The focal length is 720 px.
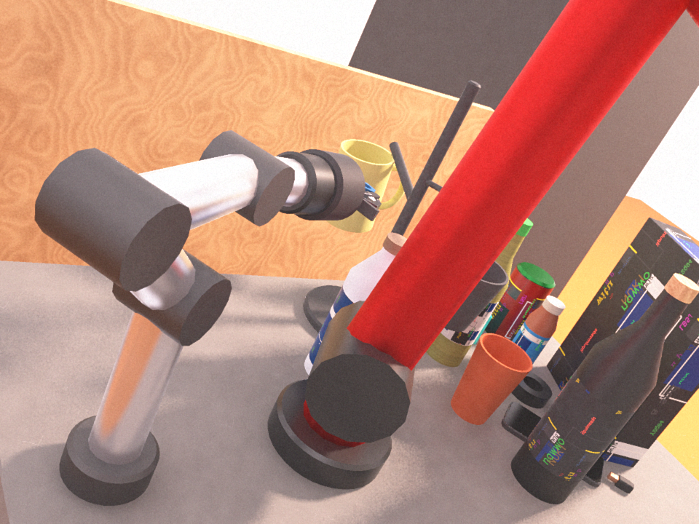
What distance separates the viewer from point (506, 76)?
1761mm

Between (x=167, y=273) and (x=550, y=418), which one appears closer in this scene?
(x=167, y=273)

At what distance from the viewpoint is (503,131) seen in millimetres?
584

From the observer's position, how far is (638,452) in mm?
977

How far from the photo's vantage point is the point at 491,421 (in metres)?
0.944

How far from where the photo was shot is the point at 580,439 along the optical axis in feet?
2.637

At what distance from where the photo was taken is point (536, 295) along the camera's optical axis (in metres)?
1.101

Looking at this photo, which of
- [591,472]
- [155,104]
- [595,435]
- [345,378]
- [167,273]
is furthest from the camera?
[155,104]

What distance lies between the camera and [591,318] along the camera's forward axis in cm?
107.5

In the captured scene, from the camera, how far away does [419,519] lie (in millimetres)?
734

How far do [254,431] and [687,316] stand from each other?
0.557 m

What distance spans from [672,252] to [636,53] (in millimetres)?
493

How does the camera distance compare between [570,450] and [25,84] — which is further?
[25,84]

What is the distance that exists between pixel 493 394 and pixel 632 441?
8.94 inches

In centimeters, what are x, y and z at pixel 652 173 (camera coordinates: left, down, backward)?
(-231.3, -67.5, -550.2)

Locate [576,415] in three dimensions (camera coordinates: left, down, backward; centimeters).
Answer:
(-25.2, 17.1, -80.1)

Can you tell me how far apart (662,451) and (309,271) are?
69.1 centimetres
